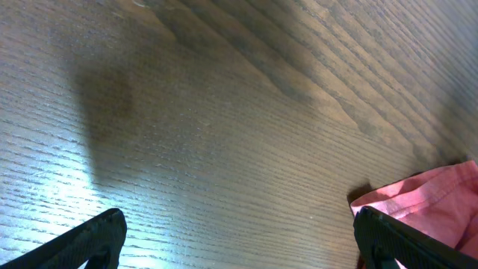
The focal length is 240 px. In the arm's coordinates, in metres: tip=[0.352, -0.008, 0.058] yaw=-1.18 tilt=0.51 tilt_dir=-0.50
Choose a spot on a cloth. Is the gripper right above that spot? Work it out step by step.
Cloth: at (430, 200)
Where the gripper would land: (196, 170)
Error right in the image ~ 0.247 m
Error up in the image ~ -0.056 m
Image right, in the arm's axes = (cos(yaw), sin(yaw)) = (cos(-1.18), sin(-1.18)) = (0.381, -0.925)
Image up, in the arm's axes = (-sin(yaw), cos(yaw)) = (0.925, 0.381)
Move = error right * image right + error up * image up = 0.247 * (0.381, -0.925) + (-0.056) * (0.925, 0.381) = (0.042, -0.250) m
New position = tip + move = (0.352, -0.008) + (0.042, -0.250) = (0.394, -0.258) m
Length of the move = sqrt(0.042**2 + (-0.250)**2) = 0.254 m
Lined up (within 0.02 m)? 0.254 >= 0.02, so no
